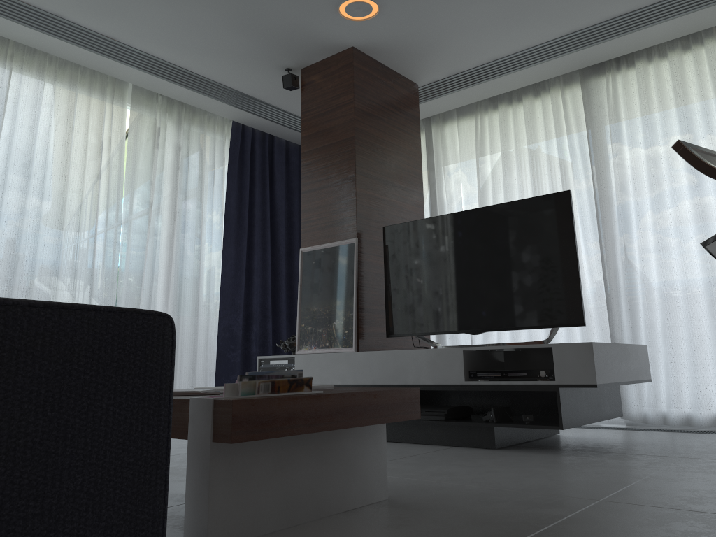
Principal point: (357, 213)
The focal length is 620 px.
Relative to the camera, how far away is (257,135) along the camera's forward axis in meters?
5.69

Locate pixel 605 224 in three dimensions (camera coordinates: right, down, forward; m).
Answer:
(1.76, 0.08, 4.39)

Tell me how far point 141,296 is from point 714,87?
4192 millimetres

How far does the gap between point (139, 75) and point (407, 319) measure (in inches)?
106

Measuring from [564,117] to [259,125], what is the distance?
2610mm

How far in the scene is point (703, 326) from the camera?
3921mm

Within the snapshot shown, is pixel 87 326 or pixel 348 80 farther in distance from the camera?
pixel 348 80

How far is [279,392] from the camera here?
1.72 meters

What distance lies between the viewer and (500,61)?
4.49 meters

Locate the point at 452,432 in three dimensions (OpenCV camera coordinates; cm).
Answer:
(50, 115, 325)

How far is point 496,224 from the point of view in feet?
11.4

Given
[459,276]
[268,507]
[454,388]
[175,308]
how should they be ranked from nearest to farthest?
[268,507] < [454,388] < [459,276] < [175,308]

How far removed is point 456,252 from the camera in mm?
3595

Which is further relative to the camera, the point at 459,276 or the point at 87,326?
the point at 459,276

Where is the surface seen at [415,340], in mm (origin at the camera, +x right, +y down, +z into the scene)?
(393, 869, 4209)

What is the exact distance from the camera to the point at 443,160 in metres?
5.37

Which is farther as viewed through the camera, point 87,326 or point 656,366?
point 656,366

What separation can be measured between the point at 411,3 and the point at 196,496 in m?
3.07

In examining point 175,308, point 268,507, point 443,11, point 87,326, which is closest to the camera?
point 87,326

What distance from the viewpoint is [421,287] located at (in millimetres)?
3708

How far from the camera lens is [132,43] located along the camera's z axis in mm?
4135

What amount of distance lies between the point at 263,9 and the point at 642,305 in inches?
124

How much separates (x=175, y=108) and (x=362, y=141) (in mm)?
1839
